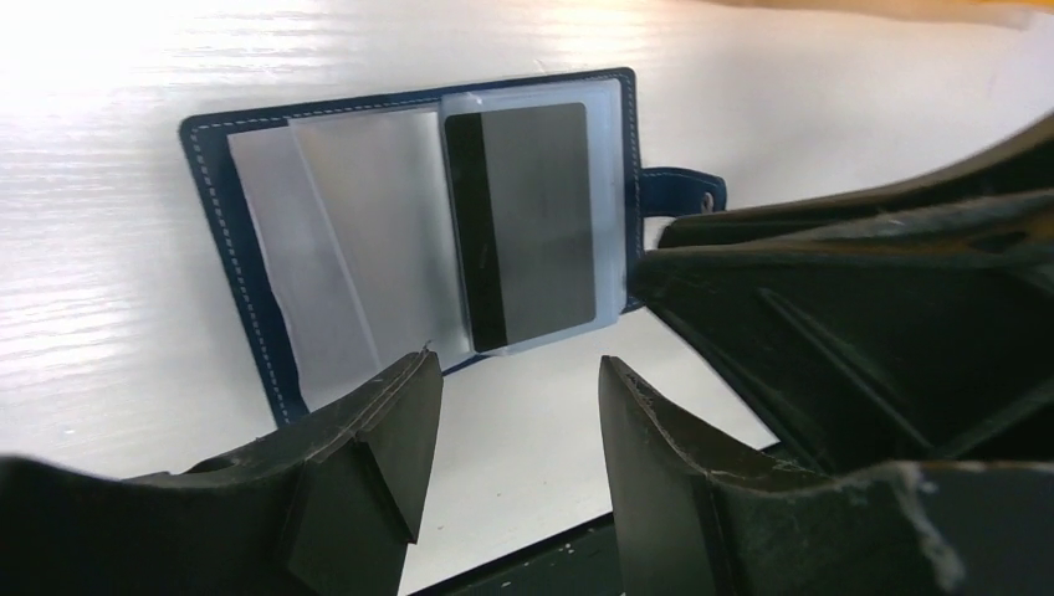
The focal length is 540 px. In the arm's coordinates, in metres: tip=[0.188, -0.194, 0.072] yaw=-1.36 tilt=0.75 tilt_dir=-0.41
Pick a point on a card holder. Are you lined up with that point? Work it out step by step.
Card holder: pixel (426, 214)
Where the gripper would land if it went straight down: (441, 302)
Error right in the picture ≈ -0.004 m
Error up in the picture ≈ 0.034 m
Picture right, in the arm's axes = (cos(yaw), sin(yaw)) = (cos(-1.36), sin(-1.36)) = (0.209, -0.978)
Picture up, in the arm's axes = (-sin(yaw), cos(yaw)) = (0.978, 0.209)
Move = error right × picture right + error up × picture up = -0.004 × (0.209, -0.978) + 0.034 × (0.978, 0.209) = (0.032, 0.011) m
Target = tip + move = (0.188, -0.194) + (0.032, 0.011) = (0.220, -0.183) m
Length of the move = √(0.032² + 0.011²) = 0.034 m
Lined up (within 0.02 m)? 0.034 ≥ 0.02, so no
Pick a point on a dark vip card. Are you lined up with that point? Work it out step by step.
Dark vip card: pixel (517, 149)
Where the gripper would land if it went straight down: (441, 302)
Error right in the picture ≈ 0.026 m
Error up in the picture ≈ 0.056 m
Picture right, in the arm's axes = (cos(yaw), sin(yaw)) = (cos(-1.36), sin(-1.36)) = (0.209, -0.978)
Picture up, in the arm's axes = (-sin(yaw), cos(yaw)) = (0.978, 0.209)
Move = error right × picture right + error up × picture up = 0.026 × (0.209, -0.978) + 0.056 × (0.978, 0.209) = (0.060, -0.014) m
Target = tip + move = (0.188, -0.194) + (0.060, -0.014) = (0.248, -0.208) m
Length of the move = √(0.060² + (-0.014)²) = 0.062 m
Lined up (within 0.02 m)? 0.062 ≥ 0.02, so no
